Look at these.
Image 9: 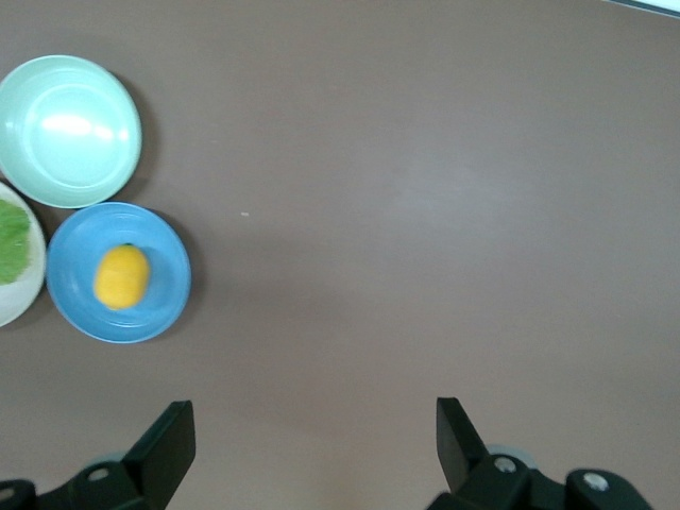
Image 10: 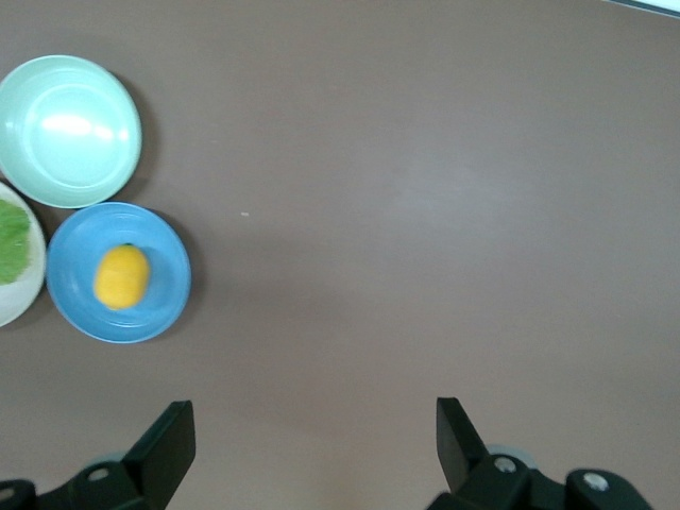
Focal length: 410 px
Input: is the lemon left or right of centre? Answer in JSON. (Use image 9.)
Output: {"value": "left"}
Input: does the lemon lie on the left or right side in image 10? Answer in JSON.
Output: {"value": "left"}
